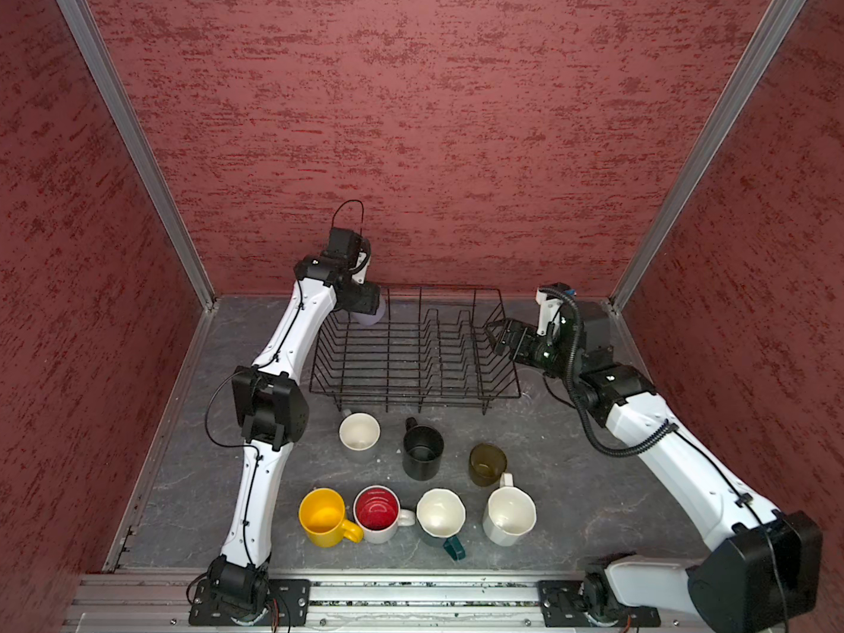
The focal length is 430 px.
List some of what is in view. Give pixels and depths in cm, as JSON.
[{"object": "black mug", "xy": [422, 446], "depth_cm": 91.3}, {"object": "white mug green handle", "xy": [441, 512], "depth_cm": 82.5}, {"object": "white mug grey outside", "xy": [357, 430], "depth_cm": 90.9}, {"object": "yellow mug", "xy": [322, 512], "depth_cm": 84.0}, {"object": "white mug red inside", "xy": [378, 510], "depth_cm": 85.6}]
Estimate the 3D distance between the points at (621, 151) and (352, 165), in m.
0.59
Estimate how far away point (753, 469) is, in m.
0.81
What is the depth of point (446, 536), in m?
0.73
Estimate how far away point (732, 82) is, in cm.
82.9
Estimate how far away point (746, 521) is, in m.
0.42
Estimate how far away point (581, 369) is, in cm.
60.7
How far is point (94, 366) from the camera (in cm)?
80.2
